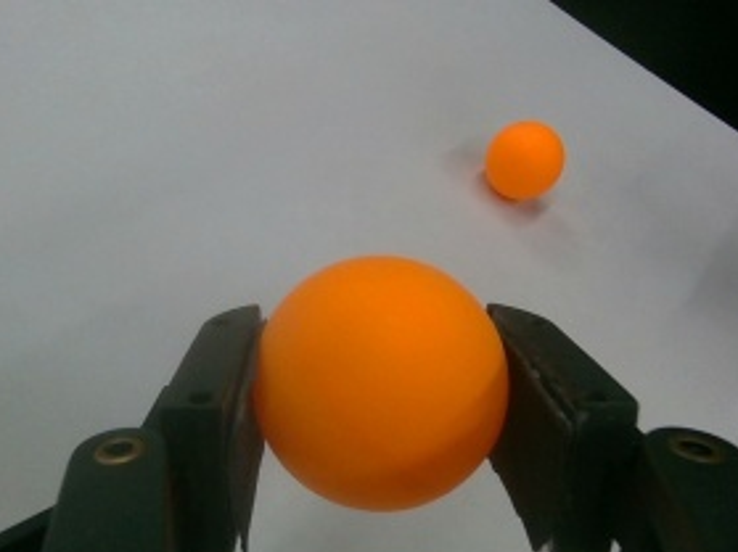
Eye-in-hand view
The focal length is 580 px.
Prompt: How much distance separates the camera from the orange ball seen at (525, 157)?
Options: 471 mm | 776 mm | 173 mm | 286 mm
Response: 286 mm

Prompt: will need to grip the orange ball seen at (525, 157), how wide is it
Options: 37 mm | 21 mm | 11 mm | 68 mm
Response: 37 mm

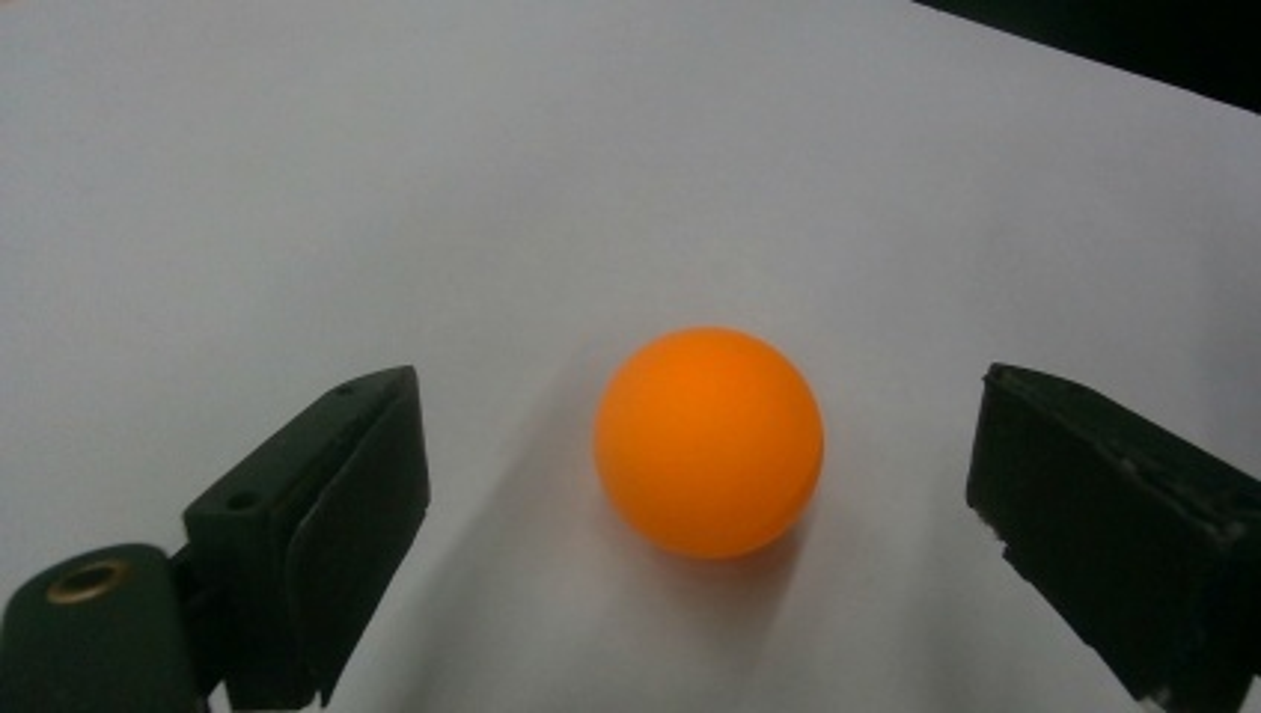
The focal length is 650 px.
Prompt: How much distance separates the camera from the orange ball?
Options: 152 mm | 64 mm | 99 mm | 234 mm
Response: 99 mm

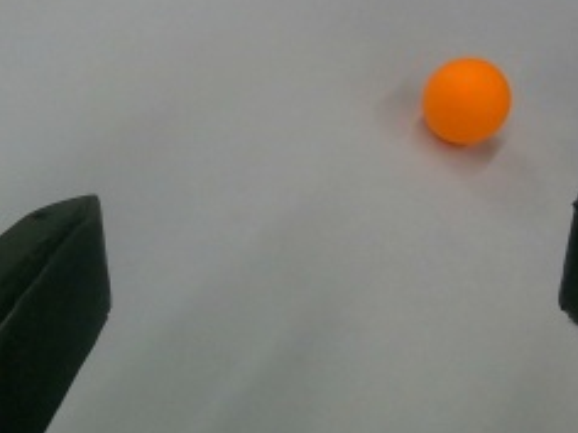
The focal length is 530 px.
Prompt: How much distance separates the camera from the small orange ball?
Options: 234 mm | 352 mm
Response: 234 mm

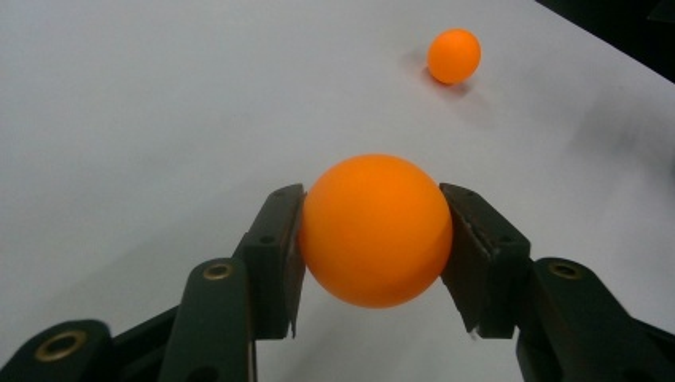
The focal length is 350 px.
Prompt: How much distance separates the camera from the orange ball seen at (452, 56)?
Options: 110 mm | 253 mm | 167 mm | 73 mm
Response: 253 mm

